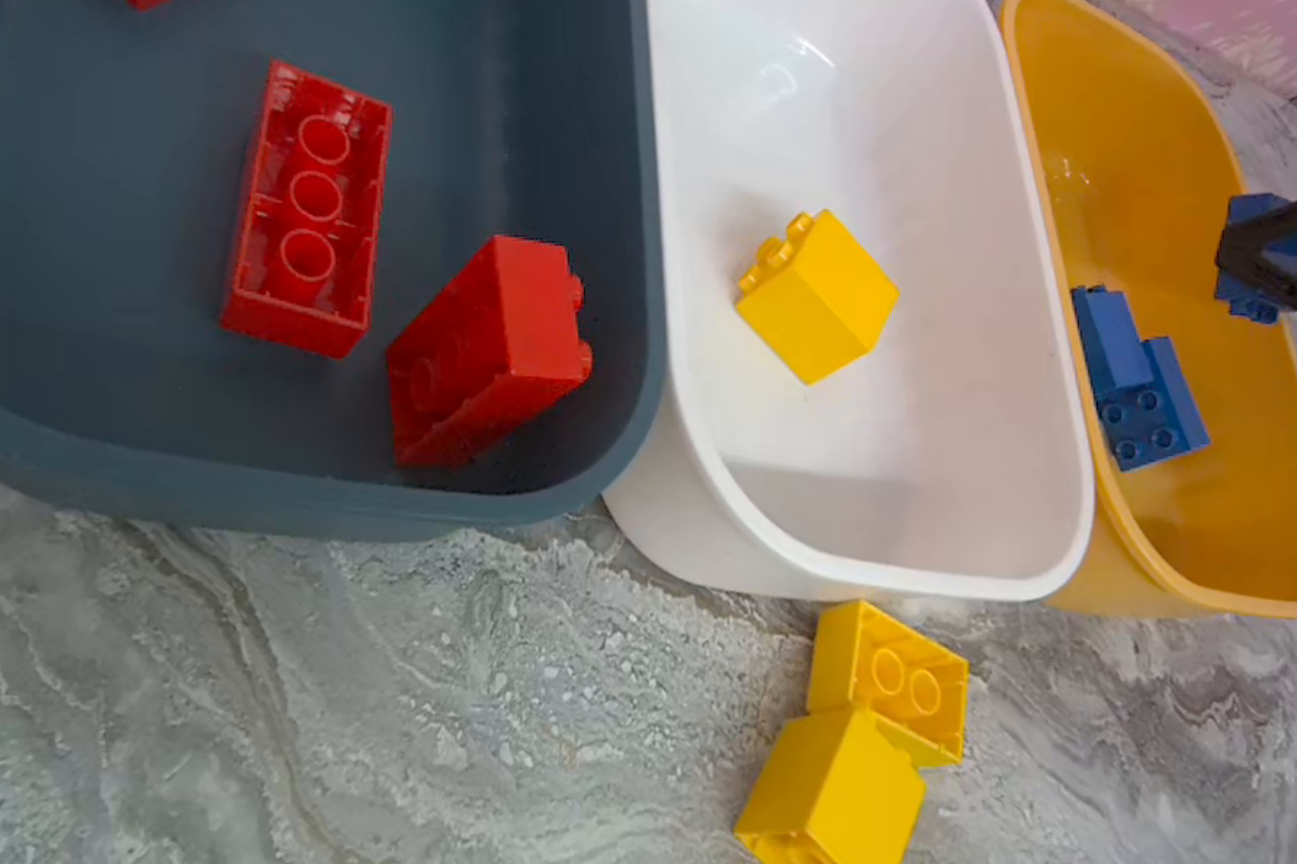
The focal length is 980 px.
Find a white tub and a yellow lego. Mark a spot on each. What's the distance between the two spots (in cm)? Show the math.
White tub: at (907, 477), depth ~ 35.7 cm
Yellow lego: at (819, 295), depth ~ 31.8 cm
Difference across the image ~ 6.9 cm
Depth difference = 35.7 - 31.8 = 3.9 cm
Straight-line distance = sqrt(difference across the image**2 + depth difference**2) = sqrt(6.9**2 + 3.9**2) = 7.9 cm
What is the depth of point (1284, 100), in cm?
69.0
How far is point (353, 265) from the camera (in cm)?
24.7
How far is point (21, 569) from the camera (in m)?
0.209
